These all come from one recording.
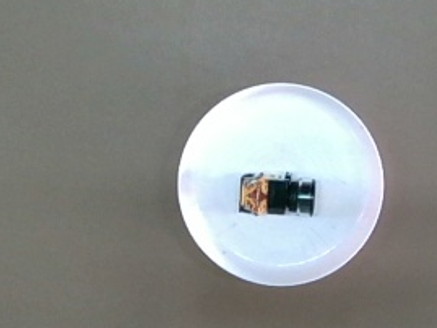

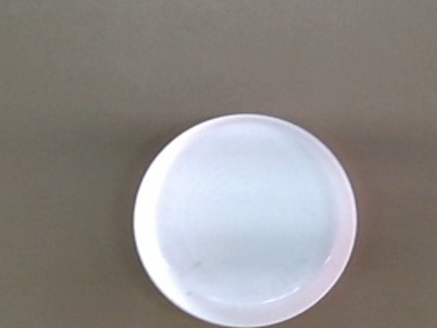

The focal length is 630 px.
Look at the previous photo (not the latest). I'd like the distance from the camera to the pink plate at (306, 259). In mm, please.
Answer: approximately 588 mm
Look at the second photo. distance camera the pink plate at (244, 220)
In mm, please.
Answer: approximately 538 mm
